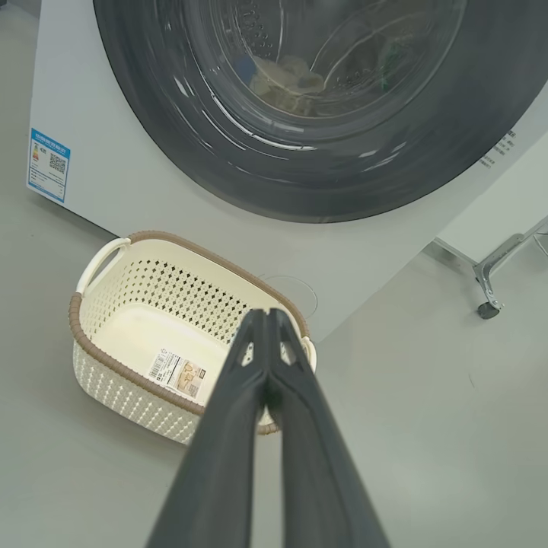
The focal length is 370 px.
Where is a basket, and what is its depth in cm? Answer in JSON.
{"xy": [158, 310], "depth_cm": 58.3}
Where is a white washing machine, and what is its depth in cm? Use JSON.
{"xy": [286, 130], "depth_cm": 46.0}
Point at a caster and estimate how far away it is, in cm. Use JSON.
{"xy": [486, 310], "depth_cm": 115.9}
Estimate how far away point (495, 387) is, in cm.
93.3
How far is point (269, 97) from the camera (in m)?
0.45
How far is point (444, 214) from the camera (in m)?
0.48
